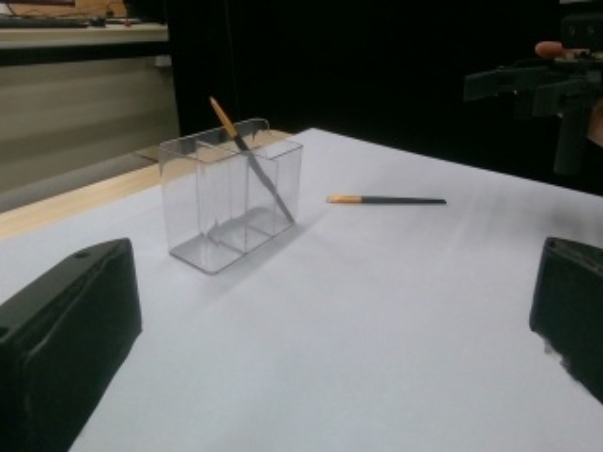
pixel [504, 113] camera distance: 32.4 in
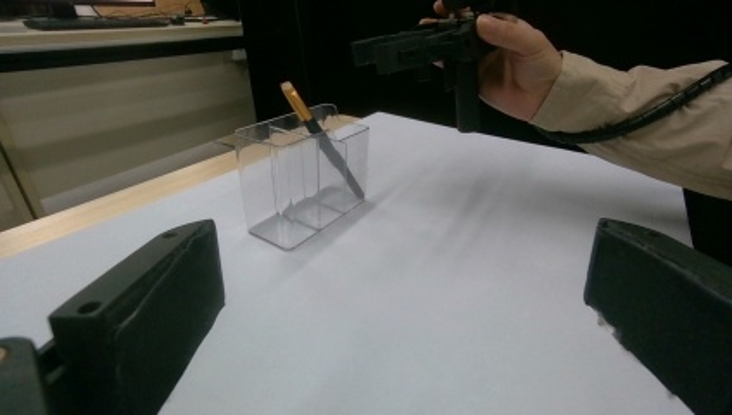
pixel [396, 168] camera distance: 20.0 in
